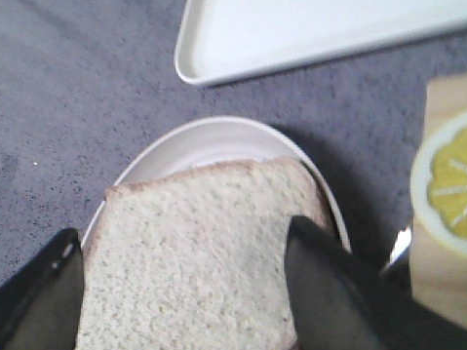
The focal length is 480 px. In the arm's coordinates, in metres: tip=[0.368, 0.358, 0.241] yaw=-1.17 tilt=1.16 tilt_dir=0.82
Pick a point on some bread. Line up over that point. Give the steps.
Bread: at (190, 275)
Going straight down, the gripper lands at: (393, 336)
Gap right in the picture ~ -0.059 m
Gap up in the picture ~ 0.026 m
Picture right, in the arm's axes = (cos(yaw), sin(yaw)) = (cos(-1.17), sin(-1.17)) = (0.390, -0.921)
Picture up, in the arm's axes = (-sin(yaw), cos(yaw)) = (0.921, 0.390)
Move = gap right * picture right + gap up * picture up = -0.059 * (0.390, -0.921) + 0.026 * (0.921, 0.390) = (0.001, 0.064) m
Goal = tip + move = (0.368, 0.358) + (0.001, 0.064) = (0.369, 0.422) m
Length of the move = sqrt(0.001**2 + 0.064**2) = 0.064 m
Lined up before the move (within 0.02 m)? 0.064 >= 0.02, so no
